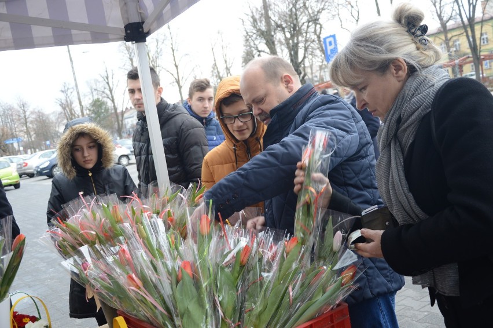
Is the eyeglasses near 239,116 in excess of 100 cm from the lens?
yes
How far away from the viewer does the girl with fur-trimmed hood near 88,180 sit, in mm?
around 3654 mm
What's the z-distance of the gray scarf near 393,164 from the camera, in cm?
around 217.1 cm
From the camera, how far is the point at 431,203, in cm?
around 210.4 cm
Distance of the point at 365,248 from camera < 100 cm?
no
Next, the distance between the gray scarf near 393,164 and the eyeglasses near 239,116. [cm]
around 103.4 cm
